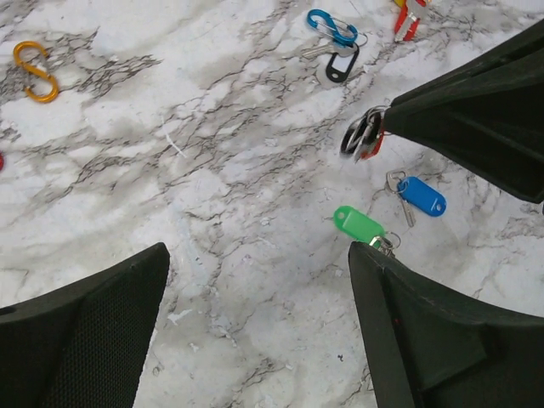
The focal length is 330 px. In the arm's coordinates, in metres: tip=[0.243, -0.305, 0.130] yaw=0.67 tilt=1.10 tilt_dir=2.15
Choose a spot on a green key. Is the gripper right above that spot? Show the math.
Green key: at (350, 221)
Spot straight below the gripper: (239, 264)
Gap right in the picture ≈ 0.093 m
Gap up in the picture ≈ 0.036 m
Picture right, in the arm's axes = (cos(yaw), sin(yaw)) = (cos(0.67), sin(0.67)) = (0.784, 0.621)
Picture up, in the arm's axes = (-sin(yaw), cos(yaw)) = (-0.621, 0.784)
Move = gap right × picture right + gap up × picture up = 0.093 × (0.784, 0.621) + 0.036 × (-0.621, 0.784) = (0.051, 0.086) m
Target = tip + move = (0.243, -0.305) + (0.051, 0.086) = (0.294, -0.219) m
Length of the move = √(0.051² + 0.086²) = 0.100 m
Lined up (within 0.02 m)? 0.100 ≥ 0.02, so no
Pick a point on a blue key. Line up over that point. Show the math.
Blue key: at (416, 191)
Spot straight below the gripper: (239, 264)
Gap right in the picture ≈ 0.156 m
Gap up in the picture ≈ 0.063 m
Picture right, in the arm's axes = (cos(yaw), sin(yaw)) = (cos(0.67), sin(0.67)) = (0.784, 0.621)
Picture up, in the arm's axes = (-sin(yaw), cos(yaw)) = (-0.621, 0.784)
Move = gap right × picture right + gap up × picture up = 0.156 × (0.784, 0.621) + 0.063 × (-0.621, 0.784) = (0.083, 0.146) m
Target = tip + move = (0.243, -0.305) + (0.083, 0.146) = (0.326, -0.159) m
Length of the move = √(0.083² + 0.146²) = 0.168 m
Lined up before the move (within 0.02 m)? 0.168 ≥ 0.02, so no
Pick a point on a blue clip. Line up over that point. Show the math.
Blue clip: at (331, 21)
Spot straight below the gripper: (239, 264)
Gap right in the picture ≈ 0.083 m
Gap up in the picture ≈ 0.225 m
Picture right, in the arm's axes = (cos(yaw), sin(yaw)) = (cos(0.67), sin(0.67)) = (0.784, 0.621)
Picture up, in the arm's axes = (-sin(yaw), cos(yaw)) = (-0.621, 0.784)
Move = gap right × picture right + gap up × picture up = 0.083 × (0.784, 0.621) + 0.225 × (-0.621, 0.784) = (-0.075, 0.228) m
Target = tip + move = (0.243, -0.305) + (-0.075, 0.228) = (0.168, -0.077) m
Length of the move = √((-0.075)² + 0.228²) = 0.240 m
Lined up before the move (within 0.02 m)? 0.240 ≥ 0.02, so no
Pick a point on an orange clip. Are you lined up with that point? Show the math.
Orange clip: at (27, 44)
Spot straight below the gripper: (239, 264)
Gap right in the picture ≈ -0.170 m
Gap up in the picture ≈ 0.170 m
Picture right, in the arm's axes = (cos(yaw), sin(yaw)) = (cos(0.67), sin(0.67)) = (0.784, 0.621)
Picture up, in the arm's axes = (-sin(yaw), cos(yaw)) = (-0.621, 0.784)
Move = gap right × picture right + gap up × picture up = -0.170 × (0.784, 0.621) + 0.170 × (-0.621, 0.784) = (-0.239, 0.028) m
Target = tip + move = (0.243, -0.305) + (-0.239, 0.028) = (0.004, -0.277) m
Length of the move = √((-0.239)² + 0.028²) = 0.241 m
Lined up (within 0.02 m)? 0.241 ≥ 0.02, so no
